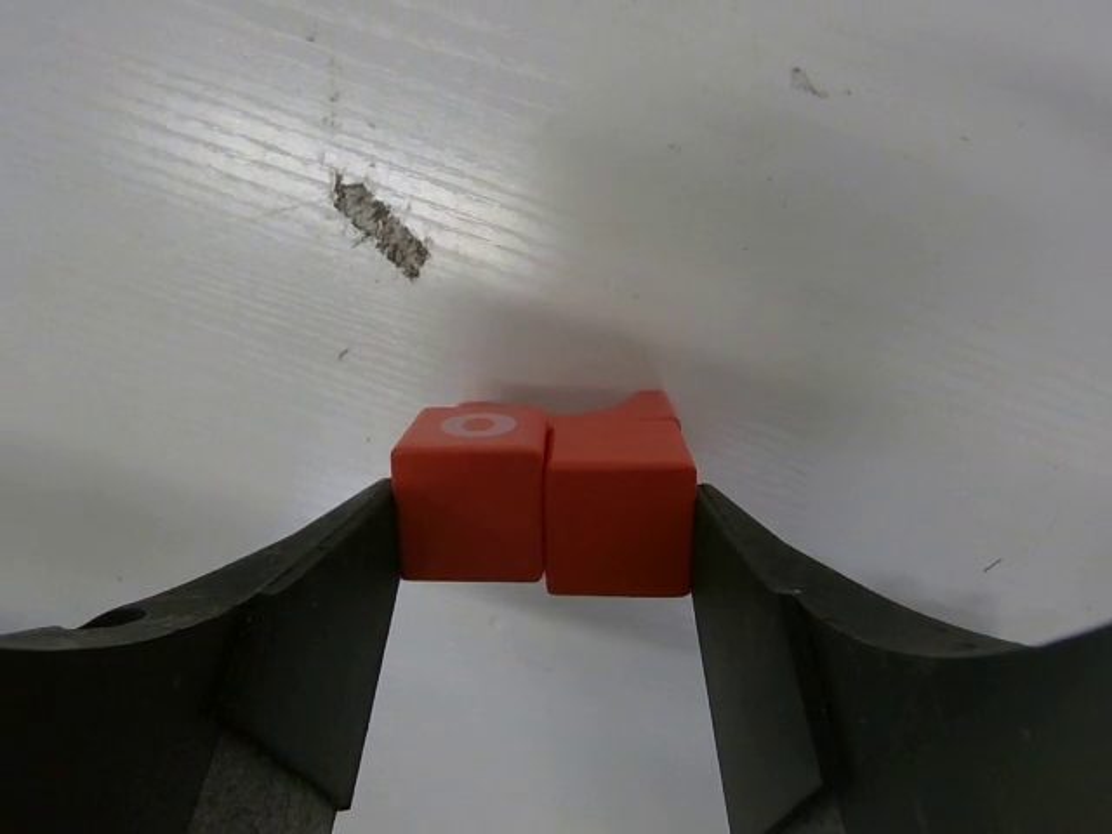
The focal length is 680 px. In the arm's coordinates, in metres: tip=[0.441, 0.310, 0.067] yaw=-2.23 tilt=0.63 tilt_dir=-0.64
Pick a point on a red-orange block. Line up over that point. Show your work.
Red-orange block: at (469, 461)
Where the gripper would land: (544, 499)
Error right in the image ≈ -0.014 m
Error up in the image ≈ 0.013 m
Image right, in the arm's axes = (cos(yaw), sin(yaw)) = (cos(-2.23), sin(-2.23)) = (-0.612, -0.790)
Image up, in the arm's axes = (-sin(yaw), cos(yaw)) = (0.790, -0.612)
Move = error right × image right + error up × image up = -0.014 × (-0.612, -0.790) + 0.013 × (0.790, -0.612) = (0.019, 0.003) m
Goal = tip + move = (0.441, 0.310) + (0.019, 0.003) = (0.460, 0.313) m
Distance to move = √(0.019² + 0.003²) = 0.019 m
Lined up to begin with (within 0.02 m)? 0.019 < 0.02, so yes
